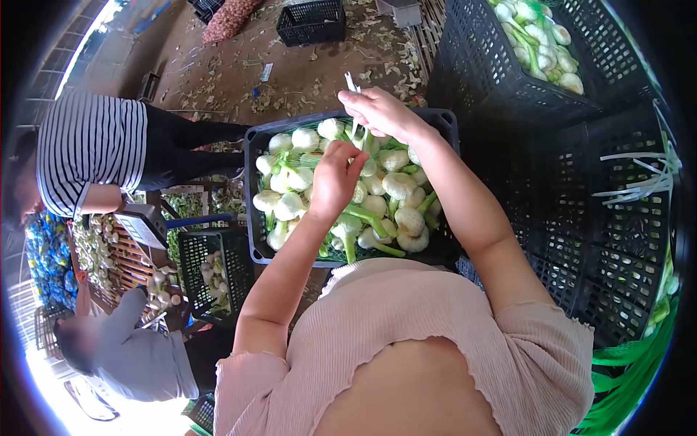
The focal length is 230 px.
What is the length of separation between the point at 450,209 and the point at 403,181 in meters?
0.123

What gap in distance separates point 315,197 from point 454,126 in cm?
28.9

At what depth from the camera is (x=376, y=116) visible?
247 mm

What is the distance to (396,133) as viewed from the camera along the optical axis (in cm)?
25.4

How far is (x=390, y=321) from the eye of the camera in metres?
0.207

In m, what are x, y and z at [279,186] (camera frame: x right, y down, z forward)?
(-0.132, -0.078, 0.435)

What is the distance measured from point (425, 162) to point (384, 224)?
192 mm

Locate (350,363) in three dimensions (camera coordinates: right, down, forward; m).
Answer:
(0.005, 0.128, 0.182)

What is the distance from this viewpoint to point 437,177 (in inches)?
10.67

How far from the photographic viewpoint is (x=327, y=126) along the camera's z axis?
1.312ft

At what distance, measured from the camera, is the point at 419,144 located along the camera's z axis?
25.2cm

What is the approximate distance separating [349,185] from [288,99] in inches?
55.50

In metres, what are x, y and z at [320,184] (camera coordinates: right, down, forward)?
(-0.035, -0.057, 0.308)

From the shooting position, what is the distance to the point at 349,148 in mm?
310

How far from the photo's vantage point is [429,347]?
0.172 metres

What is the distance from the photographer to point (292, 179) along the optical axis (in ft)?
1.389

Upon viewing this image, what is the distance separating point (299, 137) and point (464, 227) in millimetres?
350
